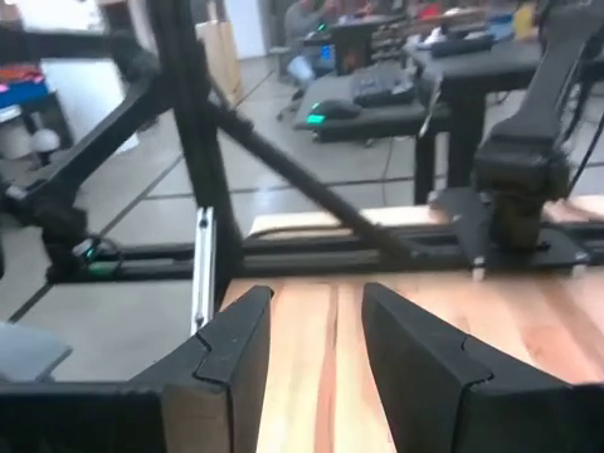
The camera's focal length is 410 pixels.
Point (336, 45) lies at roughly 137.4 in from the camera.
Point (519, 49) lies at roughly 40.2 in from the camera.
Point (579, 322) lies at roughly 16.3 in from the camera.
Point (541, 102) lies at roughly 17.3 in from the camera.
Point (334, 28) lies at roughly 135.2 in from the camera.
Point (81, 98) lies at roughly 133.1 in from the camera.
